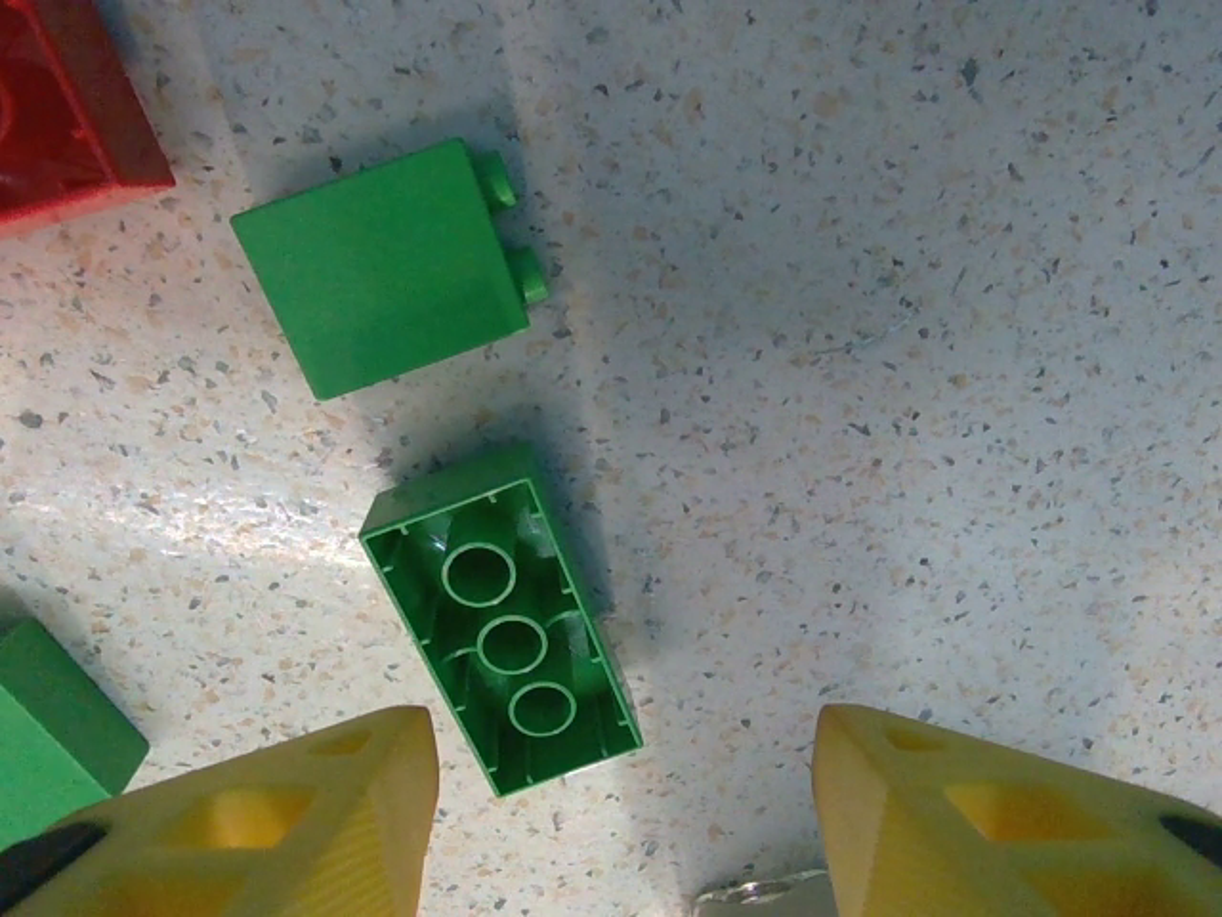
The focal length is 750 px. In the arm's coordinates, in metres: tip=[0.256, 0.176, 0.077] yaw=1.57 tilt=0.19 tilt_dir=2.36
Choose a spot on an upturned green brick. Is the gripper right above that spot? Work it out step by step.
Upturned green brick: pixel (503, 642)
Spot straight below the gripper: (587, 571)
Gap right in the image ~ -0.017 m
Gap up in the image ~ -0.015 m
Image right, in the arm's axes = (cos(yaw), sin(yaw)) = (cos(1.57), sin(1.57)) = (0.001, 1.000)
Image up, in the arm's axes = (-sin(yaw), cos(yaw)) = (-1.000, 0.001)
Move = gap right * image right + gap up * image up = -0.017 * (0.001, 1.000) + (-0.015) * (-1.000, 0.001) = (0.015, -0.017) m
Goal = tip + move = (0.256, 0.176) + (0.015, -0.017) = (0.271, 0.159) m
Length of the move = sqrt(0.015**2 + (-0.017)**2) = 0.023 m
Lined up (within 0.02 m)? 0.023 >= 0.02, so no
